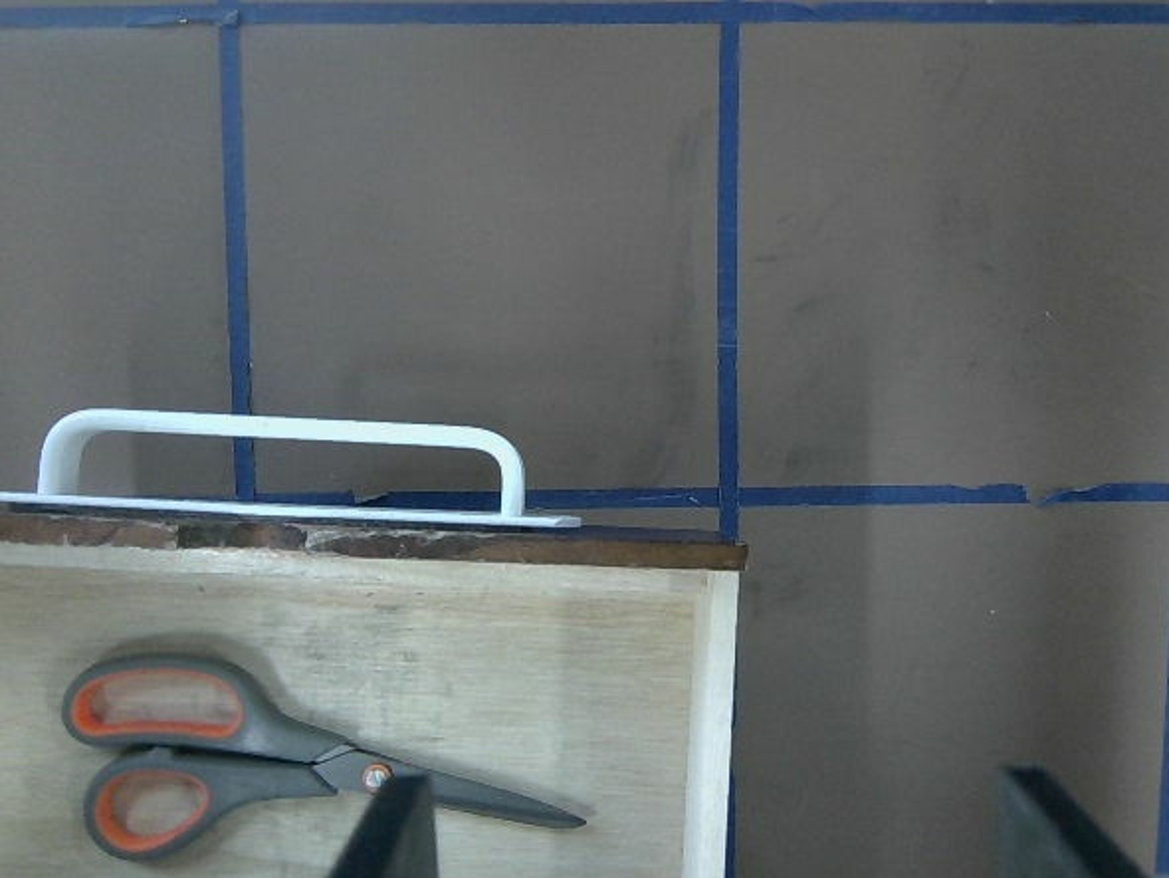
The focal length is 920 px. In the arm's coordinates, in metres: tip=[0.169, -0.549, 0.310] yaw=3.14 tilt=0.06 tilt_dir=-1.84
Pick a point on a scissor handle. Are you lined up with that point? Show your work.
Scissor handle: pixel (151, 698)
Spot straight below the gripper: (663, 586)
Offset right in the image ~ -0.194 m
Offset up in the image ~ -0.037 m
Image right, in the arm's axes = (cos(yaw), sin(yaw)) = (cos(3.14), sin(3.14)) = (-1.000, 0.002)
Image up, in the arm's axes = (-sin(yaw), cos(yaw)) = (-0.002, -1.000)
Move = offset right * image right + offset up * image up = -0.194 * (-1.000, 0.002) + (-0.037) * (-0.002, -1.000) = (0.194, 0.037) m
Target = tip + move = (0.169, -0.549) + (0.194, 0.037) = (0.363, -0.512) m
Distance to move = sqrt(0.194**2 + 0.037**2) = 0.197 m
Lined up (within 0.02 m)? 0.197 >= 0.02, so no
